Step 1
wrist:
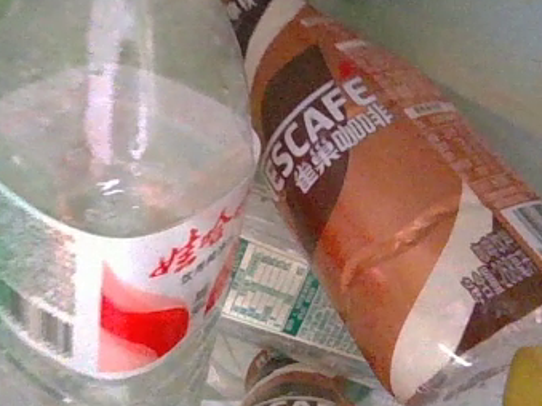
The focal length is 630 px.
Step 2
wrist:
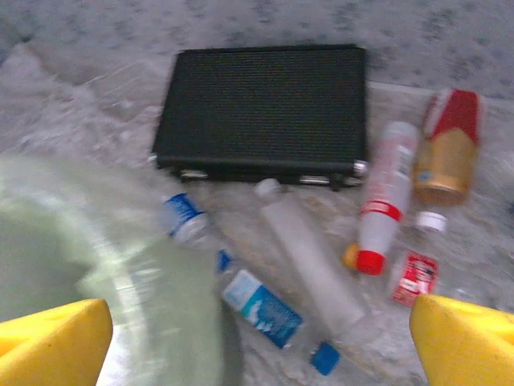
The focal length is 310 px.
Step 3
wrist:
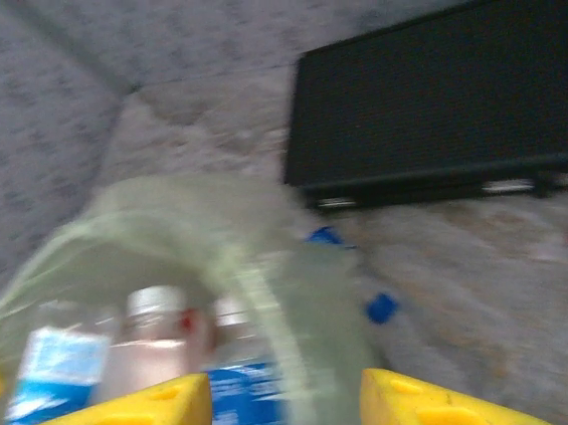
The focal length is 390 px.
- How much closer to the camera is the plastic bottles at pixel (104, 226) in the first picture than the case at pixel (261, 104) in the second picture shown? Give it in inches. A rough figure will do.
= 12
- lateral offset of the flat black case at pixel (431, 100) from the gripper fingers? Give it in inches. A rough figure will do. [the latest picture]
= right by 6
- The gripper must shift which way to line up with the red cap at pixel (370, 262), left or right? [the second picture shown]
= right
